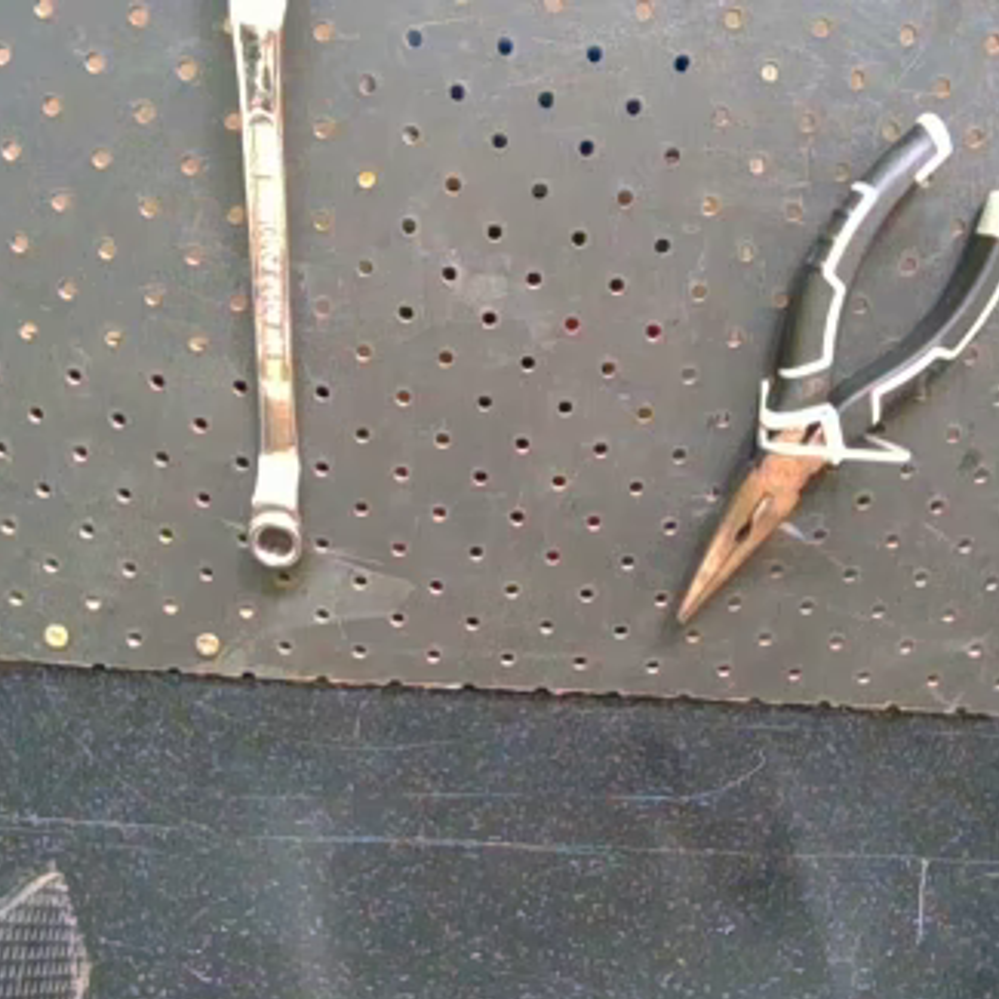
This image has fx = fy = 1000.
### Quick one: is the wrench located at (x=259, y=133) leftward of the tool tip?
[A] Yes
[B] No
A

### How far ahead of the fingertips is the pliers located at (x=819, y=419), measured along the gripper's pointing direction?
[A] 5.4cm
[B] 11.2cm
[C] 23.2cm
C

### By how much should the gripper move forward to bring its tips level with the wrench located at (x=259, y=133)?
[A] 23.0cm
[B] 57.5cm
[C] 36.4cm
A

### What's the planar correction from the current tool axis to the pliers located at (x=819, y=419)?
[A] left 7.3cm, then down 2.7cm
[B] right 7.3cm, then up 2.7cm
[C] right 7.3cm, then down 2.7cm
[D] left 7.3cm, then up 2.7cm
C

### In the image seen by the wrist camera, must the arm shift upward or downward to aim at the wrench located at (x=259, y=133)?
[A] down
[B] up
B

